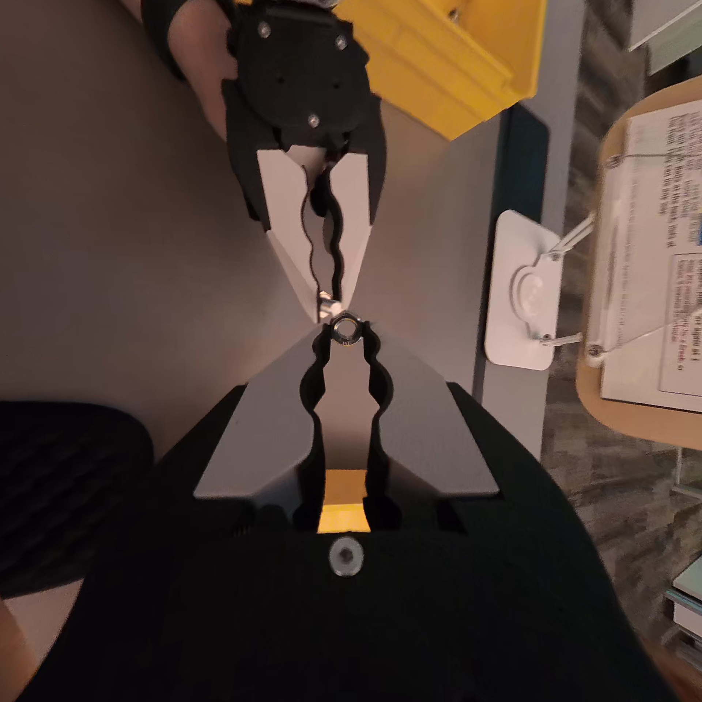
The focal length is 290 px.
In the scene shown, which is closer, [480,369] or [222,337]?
[222,337]

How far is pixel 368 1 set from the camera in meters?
0.237

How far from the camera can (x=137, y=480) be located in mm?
223

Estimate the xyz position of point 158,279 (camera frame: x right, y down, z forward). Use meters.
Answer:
(-0.156, -0.058, 0.239)

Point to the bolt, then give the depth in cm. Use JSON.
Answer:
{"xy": [329, 306], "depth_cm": 19.0}

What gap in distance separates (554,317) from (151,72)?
581 millimetres

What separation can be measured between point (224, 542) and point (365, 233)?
7.09 inches

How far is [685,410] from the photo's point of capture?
25.9cm

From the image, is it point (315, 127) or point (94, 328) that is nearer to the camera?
point (315, 127)

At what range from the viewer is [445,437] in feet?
0.251

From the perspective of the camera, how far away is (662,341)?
26.8 centimetres

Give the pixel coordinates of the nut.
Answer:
(345, 329)

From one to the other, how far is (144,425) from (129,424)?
0.045 ft

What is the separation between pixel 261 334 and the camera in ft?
0.912

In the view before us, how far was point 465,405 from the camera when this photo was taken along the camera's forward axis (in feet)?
0.283

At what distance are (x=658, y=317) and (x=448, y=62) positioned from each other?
30.6 centimetres

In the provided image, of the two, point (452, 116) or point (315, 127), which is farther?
point (452, 116)

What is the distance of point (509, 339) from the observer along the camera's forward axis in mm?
440

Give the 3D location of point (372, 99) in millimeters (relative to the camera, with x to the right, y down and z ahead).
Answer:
(13, -148, 174)
